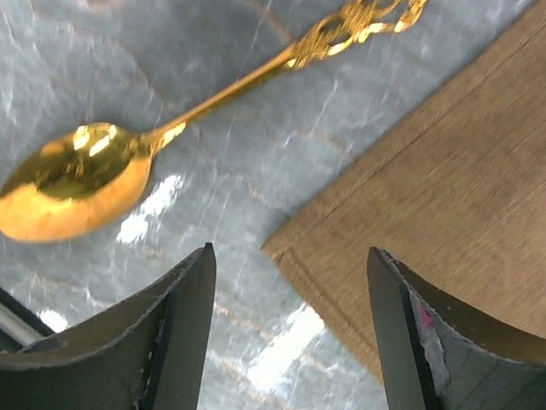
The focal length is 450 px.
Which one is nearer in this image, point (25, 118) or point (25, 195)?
point (25, 195)

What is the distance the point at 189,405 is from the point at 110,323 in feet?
0.124

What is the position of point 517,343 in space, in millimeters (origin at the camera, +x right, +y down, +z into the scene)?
(40, 22, 71)

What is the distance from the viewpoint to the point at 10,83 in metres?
0.208

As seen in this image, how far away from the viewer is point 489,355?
61 mm

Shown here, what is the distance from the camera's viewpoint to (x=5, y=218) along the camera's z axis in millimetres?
186

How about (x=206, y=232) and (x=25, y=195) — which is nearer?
(x=25, y=195)

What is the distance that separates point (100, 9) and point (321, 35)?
97 mm

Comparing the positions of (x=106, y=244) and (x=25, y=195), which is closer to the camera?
(x=25, y=195)

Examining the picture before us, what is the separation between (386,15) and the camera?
7.22 inches

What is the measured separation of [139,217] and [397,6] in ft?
0.482

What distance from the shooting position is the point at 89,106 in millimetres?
206

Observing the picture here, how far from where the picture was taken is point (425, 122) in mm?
190

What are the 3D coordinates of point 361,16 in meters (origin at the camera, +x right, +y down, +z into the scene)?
(0.037, -0.079, 0.184)

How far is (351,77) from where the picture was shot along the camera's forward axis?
0.191m

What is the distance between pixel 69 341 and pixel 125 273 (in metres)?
0.144

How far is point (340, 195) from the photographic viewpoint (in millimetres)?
200

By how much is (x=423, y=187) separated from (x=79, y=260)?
165 millimetres

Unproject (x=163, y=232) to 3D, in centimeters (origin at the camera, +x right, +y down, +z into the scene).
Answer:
(-5.1, 1.3, 21.3)

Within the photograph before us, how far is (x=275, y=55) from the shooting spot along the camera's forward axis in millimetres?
193

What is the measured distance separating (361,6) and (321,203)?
0.085m
